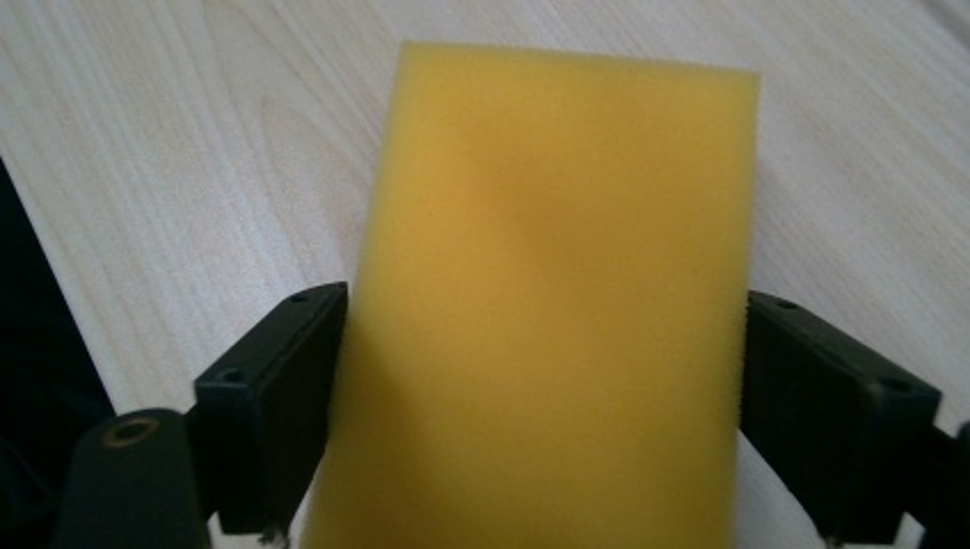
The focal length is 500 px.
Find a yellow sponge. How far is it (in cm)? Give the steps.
Location: (541, 371)
Opposite edges: (356, 294), (742, 318)
Span in pixels = √((742 - 356)² + (318 - 294)²) = 387 px
Real span ≈ 6.3 cm
Distance = focal length × real span / span in pixels = 500 × 6.3 / 387 = 8.1 cm
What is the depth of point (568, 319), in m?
0.079
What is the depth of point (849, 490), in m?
0.064
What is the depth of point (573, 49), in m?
0.131
